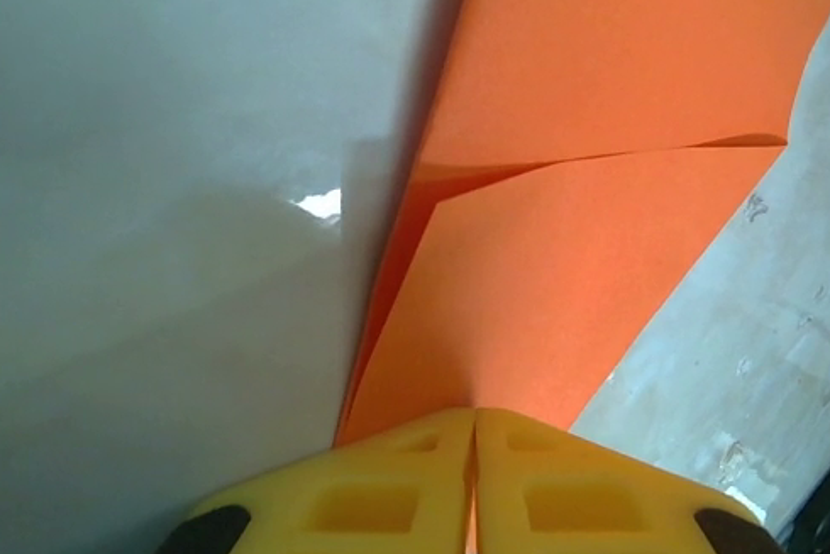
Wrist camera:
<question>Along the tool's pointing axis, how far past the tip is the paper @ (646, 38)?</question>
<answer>23 millimeters</answer>
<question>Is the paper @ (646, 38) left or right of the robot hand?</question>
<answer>Right</answer>
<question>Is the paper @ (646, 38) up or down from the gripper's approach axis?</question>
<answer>Up</answer>
